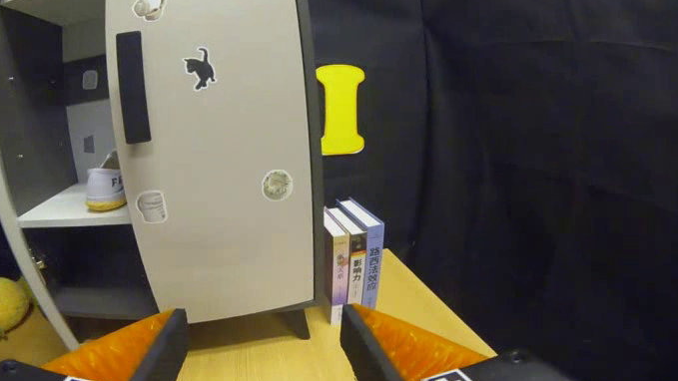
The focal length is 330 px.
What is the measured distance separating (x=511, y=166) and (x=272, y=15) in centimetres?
76.4

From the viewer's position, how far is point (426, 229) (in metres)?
1.149

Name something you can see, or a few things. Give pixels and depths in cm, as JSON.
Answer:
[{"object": "black handle", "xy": [134, 86], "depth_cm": 26.9}]

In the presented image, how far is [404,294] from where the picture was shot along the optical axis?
2.339 ft

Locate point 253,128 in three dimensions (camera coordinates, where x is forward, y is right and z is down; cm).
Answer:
(38.1, -10.6, -8.9)

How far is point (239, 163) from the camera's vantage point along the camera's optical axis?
0.387 m

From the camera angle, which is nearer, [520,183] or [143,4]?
[143,4]

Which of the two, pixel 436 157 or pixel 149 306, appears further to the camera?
pixel 436 157

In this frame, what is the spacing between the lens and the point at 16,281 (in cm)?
41.6

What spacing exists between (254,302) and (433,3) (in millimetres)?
1144

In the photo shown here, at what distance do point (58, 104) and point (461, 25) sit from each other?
3.775 feet

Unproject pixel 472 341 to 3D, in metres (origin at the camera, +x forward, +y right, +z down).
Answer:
(0.542, 0.295, 0.344)

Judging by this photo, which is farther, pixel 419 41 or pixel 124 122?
pixel 419 41

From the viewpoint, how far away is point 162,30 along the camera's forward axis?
0.291 meters

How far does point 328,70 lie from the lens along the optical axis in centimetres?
89.1

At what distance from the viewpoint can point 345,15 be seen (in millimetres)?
864

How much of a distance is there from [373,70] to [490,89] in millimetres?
379

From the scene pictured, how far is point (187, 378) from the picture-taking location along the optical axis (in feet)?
1.383
